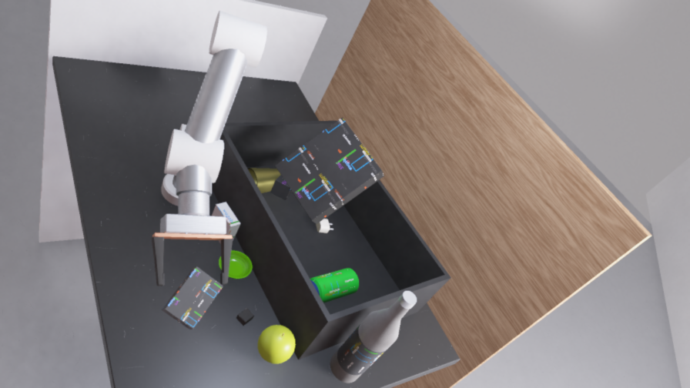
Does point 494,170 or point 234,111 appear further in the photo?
point 234,111

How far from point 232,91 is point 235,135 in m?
0.450

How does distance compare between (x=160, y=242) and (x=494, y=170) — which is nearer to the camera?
(x=160, y=242)

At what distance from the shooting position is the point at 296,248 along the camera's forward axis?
4.306 ft

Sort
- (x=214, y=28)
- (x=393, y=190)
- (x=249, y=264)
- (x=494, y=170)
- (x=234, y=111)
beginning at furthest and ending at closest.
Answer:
(x=393, y=190)
(x=234, y=111)
(x=494, y=170)
(x=249, y=264)
(x=214, y=28)

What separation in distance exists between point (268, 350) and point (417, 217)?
2.580 feet

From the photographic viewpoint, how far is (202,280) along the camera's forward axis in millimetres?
816

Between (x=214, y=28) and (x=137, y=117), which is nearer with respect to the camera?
(x=214, y=28)

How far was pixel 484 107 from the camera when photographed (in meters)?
1.403

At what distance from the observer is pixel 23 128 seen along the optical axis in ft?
7.607

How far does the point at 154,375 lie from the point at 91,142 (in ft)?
2.129

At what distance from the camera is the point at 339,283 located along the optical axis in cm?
120.7

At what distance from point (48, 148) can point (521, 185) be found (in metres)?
1.526

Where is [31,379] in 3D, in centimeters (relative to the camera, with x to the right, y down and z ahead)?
(-105.3, 62.4, 163.5)

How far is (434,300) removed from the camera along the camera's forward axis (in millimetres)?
1595

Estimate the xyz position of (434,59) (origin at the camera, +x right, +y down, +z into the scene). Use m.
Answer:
(0.285, -0.427, 1.549)

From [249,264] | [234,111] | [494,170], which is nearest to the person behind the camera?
[249,264]

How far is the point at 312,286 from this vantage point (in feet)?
3.381

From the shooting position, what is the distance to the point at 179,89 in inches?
61.67

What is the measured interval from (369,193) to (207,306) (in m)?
0.707

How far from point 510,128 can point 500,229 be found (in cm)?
28.3

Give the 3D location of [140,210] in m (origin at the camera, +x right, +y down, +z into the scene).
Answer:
(-0.497, 0.040, 1.184)

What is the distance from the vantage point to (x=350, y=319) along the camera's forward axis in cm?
105.3
